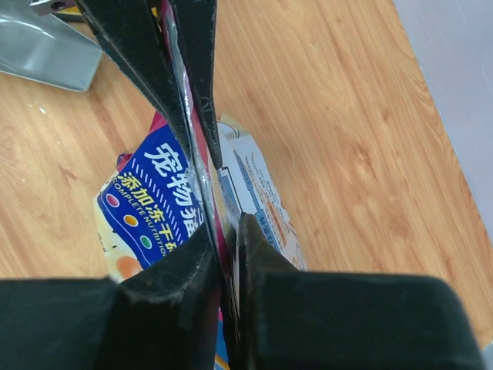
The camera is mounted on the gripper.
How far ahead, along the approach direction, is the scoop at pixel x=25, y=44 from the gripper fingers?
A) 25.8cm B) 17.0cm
A)
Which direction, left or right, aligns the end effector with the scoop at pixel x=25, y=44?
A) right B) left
B)
